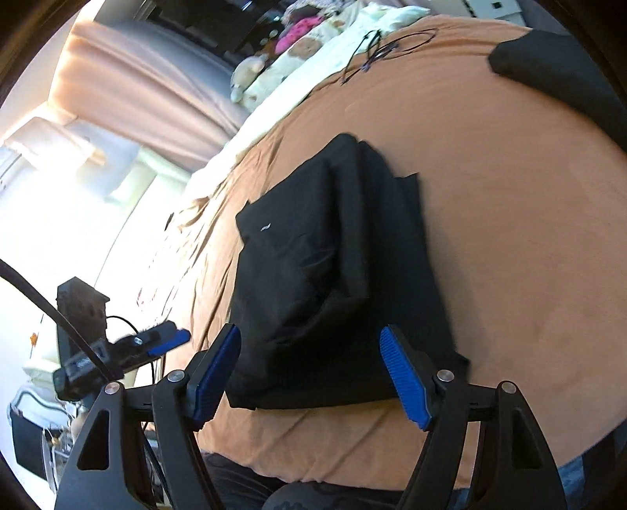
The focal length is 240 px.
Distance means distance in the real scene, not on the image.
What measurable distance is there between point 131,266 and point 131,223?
1.121ft

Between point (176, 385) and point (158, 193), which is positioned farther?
point (158, 193)

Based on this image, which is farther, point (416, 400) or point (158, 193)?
point (158, 193)

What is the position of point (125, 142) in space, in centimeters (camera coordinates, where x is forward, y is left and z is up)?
(116.1, 126.2, 83.9)

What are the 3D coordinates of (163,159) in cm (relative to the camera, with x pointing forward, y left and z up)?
(136.0, 102.1, 73.8)

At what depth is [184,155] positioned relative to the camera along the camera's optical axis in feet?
4.506

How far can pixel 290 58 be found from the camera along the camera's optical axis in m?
1.104

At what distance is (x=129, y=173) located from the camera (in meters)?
1.361

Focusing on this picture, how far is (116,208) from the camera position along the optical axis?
1250 millimetres

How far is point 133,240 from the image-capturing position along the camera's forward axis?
1256 millimetres

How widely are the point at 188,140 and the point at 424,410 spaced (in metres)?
1.722

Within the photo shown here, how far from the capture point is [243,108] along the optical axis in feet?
4.335

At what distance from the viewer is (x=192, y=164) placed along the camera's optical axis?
1.442m

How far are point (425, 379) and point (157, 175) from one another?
1.934 meters

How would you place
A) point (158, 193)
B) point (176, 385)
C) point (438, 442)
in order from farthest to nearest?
point (158, 193)
point (176, 385)
point (438, 442)

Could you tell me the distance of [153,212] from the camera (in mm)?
1462

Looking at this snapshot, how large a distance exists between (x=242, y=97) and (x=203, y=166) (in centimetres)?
54.6
